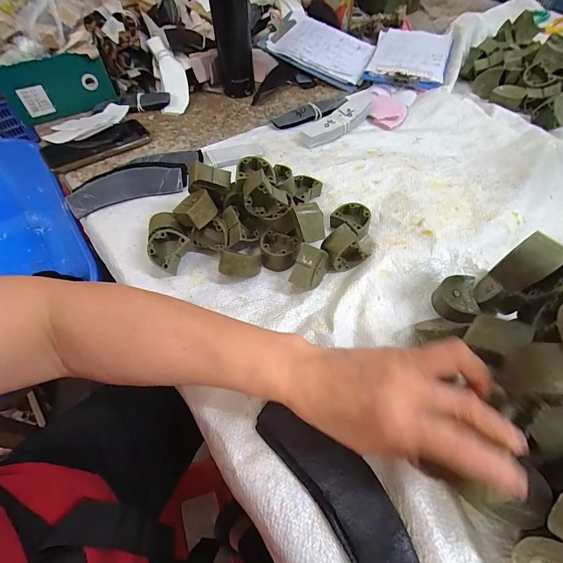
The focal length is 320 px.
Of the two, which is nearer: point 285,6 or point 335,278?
point 335,278

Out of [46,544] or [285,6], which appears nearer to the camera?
[46,544]

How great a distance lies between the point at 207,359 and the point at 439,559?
207 millimetres

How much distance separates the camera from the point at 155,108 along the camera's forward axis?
0.59 meters

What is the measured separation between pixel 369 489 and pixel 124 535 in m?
0.23

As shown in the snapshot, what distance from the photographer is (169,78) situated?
60.0 cm

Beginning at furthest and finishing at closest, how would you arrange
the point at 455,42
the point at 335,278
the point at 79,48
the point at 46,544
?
the point at 455,42 > the point at 79,48 > the point at 335,278 > the point at 46,544

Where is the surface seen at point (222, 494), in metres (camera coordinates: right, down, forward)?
(-0.133, 0.483, 0.718)

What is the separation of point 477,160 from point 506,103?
17.5 centimetres

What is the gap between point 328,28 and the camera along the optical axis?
2.327 feet

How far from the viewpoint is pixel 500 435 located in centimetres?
18.2

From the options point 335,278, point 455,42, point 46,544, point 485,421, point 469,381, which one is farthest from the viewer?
point 455,42

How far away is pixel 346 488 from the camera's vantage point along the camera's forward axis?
237 millimetres

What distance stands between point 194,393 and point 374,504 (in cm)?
17.2

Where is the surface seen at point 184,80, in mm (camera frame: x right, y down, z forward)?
(-187, -389, 611)

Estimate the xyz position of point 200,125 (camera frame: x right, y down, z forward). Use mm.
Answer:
(-144, -277, 562)

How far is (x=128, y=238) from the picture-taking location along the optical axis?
400mm

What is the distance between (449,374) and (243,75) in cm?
66.2

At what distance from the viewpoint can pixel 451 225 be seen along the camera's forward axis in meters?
0.38

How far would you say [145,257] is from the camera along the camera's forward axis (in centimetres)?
38.3

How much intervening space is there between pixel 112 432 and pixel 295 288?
276 mm

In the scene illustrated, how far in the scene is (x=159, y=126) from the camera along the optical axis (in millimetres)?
559

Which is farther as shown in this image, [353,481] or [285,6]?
[285,6]
